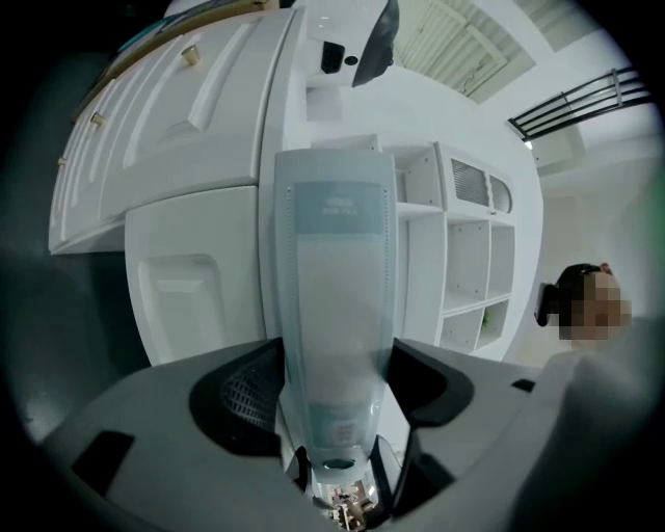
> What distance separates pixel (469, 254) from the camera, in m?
0.671 m
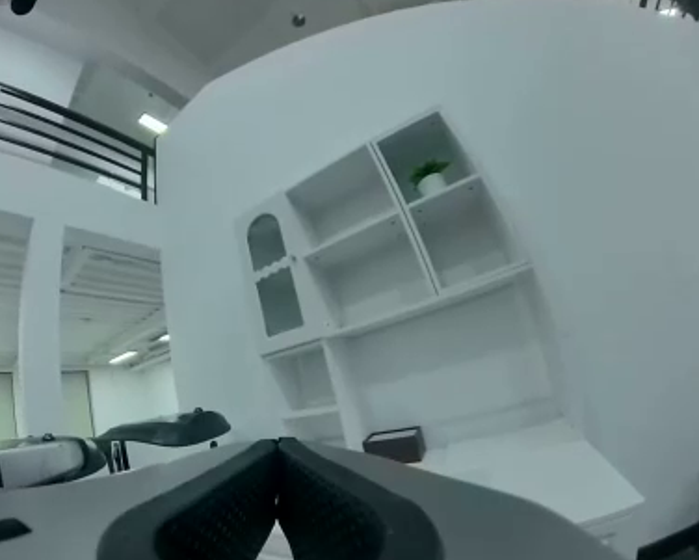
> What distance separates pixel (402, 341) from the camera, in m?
1.110 m
